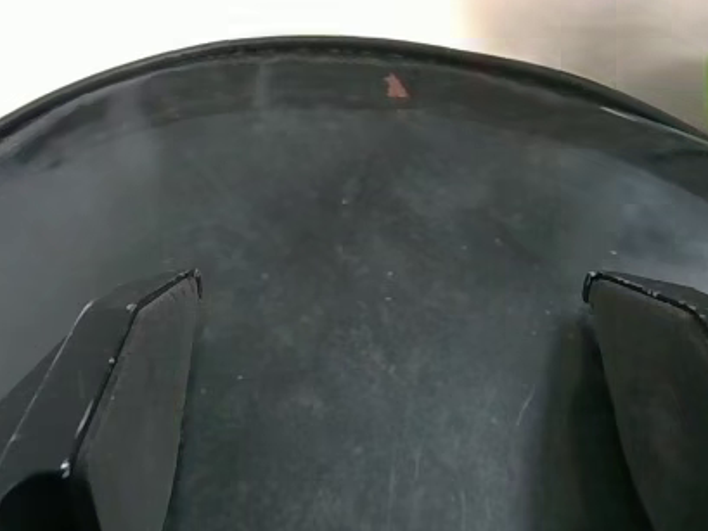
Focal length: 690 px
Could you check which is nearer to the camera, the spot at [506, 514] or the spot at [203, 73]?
spot at [506, 514]
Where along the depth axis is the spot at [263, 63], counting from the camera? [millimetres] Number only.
151
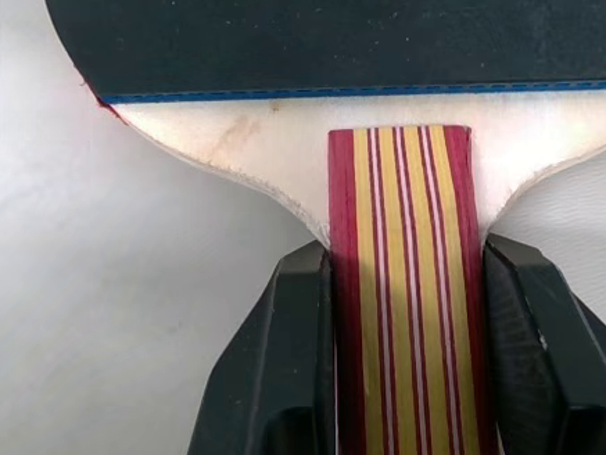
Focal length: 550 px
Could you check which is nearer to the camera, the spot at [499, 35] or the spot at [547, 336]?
spot at [547, 336]
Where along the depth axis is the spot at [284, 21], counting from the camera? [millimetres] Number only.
102
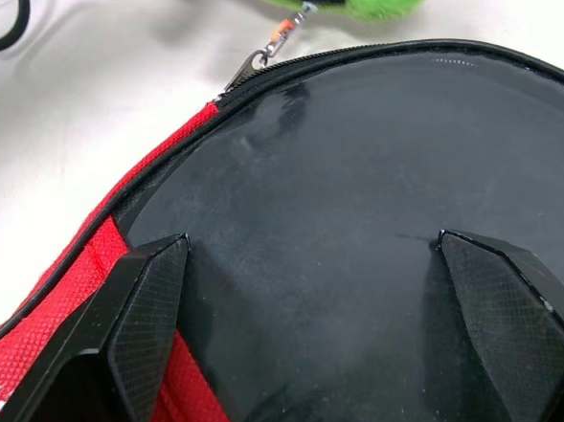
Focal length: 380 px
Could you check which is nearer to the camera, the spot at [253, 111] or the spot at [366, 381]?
spot at [366, 381]
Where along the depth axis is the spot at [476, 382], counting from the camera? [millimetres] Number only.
88
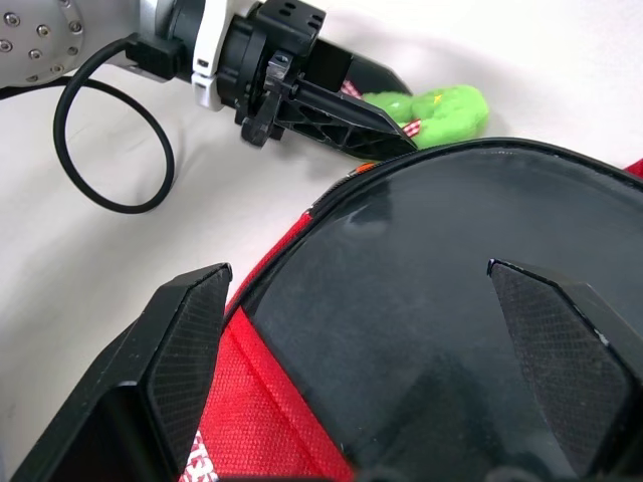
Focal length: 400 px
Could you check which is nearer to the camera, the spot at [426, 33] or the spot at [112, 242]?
spot at [112, 242]
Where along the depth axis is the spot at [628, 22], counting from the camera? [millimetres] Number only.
239
